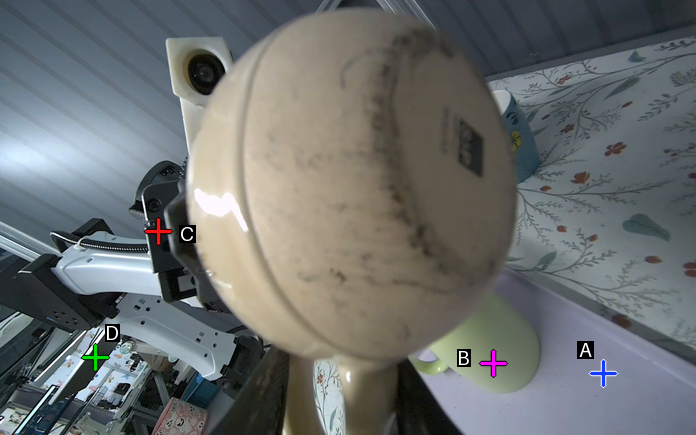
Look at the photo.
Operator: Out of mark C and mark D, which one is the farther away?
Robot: Mark D
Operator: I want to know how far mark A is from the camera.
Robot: 183 mm
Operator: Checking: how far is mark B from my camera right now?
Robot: 202 mm
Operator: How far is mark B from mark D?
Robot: 1118 mm
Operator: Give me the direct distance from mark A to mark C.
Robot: 325 mm
